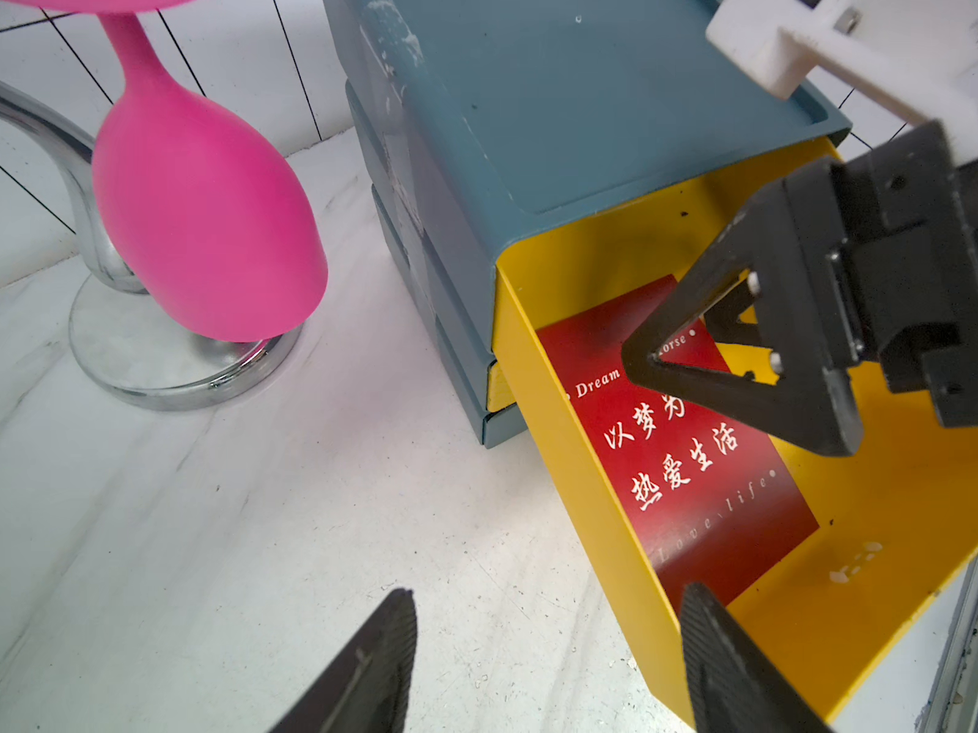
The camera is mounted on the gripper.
Left or right of the claw is the pink goblet at <199, 209>?
left
Measure the gap from the fingertips to the postcards at <694, 457>. Round it.
roughly 12 centimetres
If the hand keeps moving straight where it points, how far until the fingertips are level with the pink goblet at <199, 209>? Round it.
roughly 10 centimetres
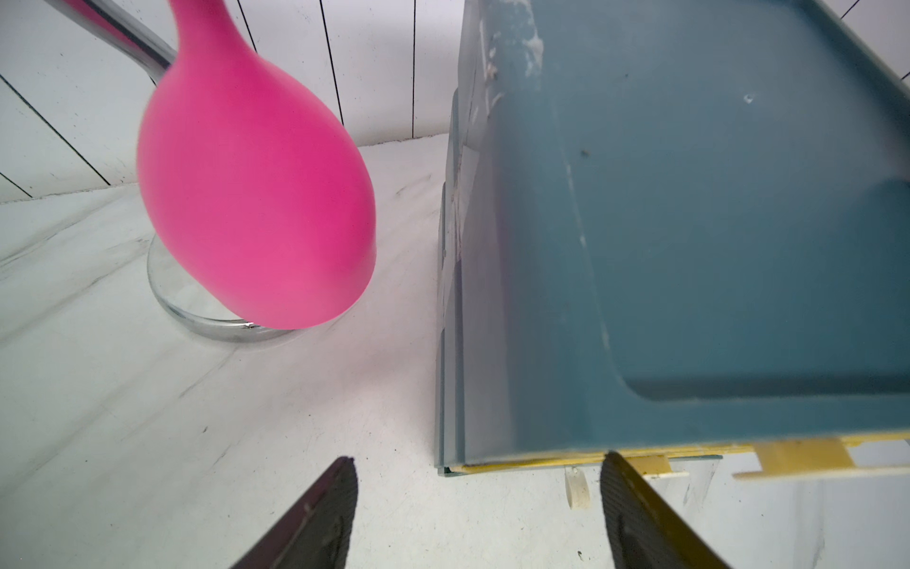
Left or right of the claw is the pink goblet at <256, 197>?
left
If the hand keeps moving straight where it points, how far until the fingertips are level with the pink goblet? Round it.
roughly 3 centimetres
